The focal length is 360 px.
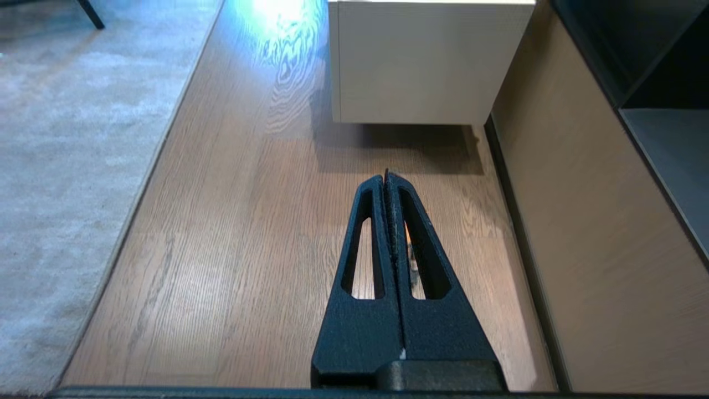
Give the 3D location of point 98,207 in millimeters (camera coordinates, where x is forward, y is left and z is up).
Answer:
(857, 620, -31)

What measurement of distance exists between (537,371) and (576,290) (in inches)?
7.33

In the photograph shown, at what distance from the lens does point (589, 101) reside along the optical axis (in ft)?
1.908

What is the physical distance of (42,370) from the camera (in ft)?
2.115

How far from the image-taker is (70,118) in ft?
3.365

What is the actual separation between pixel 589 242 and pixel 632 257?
0.312 feet

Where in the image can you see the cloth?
[407,235]

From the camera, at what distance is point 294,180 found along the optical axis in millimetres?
920

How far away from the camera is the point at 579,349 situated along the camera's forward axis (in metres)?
0.597

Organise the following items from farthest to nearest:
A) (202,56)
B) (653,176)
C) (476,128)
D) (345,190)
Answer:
(202,56) > (476,128) > (345,190) > (653,176)

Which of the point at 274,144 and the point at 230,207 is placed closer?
the point at 230,207

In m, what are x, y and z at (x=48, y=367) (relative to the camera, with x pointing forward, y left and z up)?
(0.648, 0.562, -0.319)

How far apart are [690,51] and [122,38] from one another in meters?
1.529

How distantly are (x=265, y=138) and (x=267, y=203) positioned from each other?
22.3 cm

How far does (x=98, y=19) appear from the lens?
4.154 ft

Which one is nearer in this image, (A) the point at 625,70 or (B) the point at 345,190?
(A) the point at 625,70

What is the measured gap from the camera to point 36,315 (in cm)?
70.5

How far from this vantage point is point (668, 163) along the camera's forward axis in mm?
461
